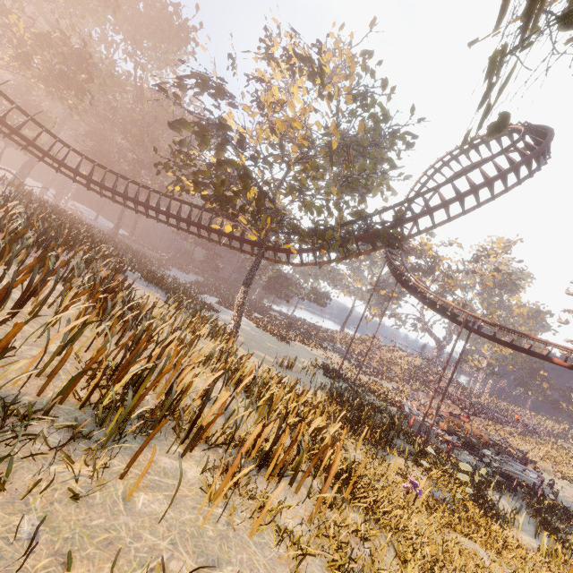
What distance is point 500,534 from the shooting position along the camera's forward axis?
9.38m

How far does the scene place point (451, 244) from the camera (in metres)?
47.0

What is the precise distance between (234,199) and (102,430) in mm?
13006

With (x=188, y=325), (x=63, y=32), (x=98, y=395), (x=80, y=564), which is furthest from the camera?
(x=63, y=32)

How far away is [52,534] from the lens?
2443mm

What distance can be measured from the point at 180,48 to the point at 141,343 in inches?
2452

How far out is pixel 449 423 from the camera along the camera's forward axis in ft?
98.1

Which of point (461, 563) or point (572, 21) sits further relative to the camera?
point (461, 563)

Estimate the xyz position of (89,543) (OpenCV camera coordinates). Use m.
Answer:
(-1.76, 2.29, 2.56)

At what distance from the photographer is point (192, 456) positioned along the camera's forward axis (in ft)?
15.6

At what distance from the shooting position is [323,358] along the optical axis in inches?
1388

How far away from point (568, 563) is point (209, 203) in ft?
77.2

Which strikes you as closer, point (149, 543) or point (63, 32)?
point (149, 543)

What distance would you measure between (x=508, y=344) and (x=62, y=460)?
22.4 metres

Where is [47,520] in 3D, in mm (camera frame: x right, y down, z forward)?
(-2098, 2059, 2520)

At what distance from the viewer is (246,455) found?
587cm

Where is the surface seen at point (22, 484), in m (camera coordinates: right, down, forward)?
(-2.46, 1.85, 2.68)

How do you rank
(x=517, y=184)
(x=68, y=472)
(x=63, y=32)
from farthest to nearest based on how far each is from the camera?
1. (x=63, y=32)
2. (x=517, y=184)
3. (x=68, y=472)

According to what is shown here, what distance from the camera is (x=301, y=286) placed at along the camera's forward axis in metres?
79.2

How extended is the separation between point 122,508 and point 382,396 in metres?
27.9

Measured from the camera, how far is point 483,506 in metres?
15.2

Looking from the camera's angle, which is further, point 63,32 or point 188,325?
point 63,32

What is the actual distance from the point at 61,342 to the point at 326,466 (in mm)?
6509
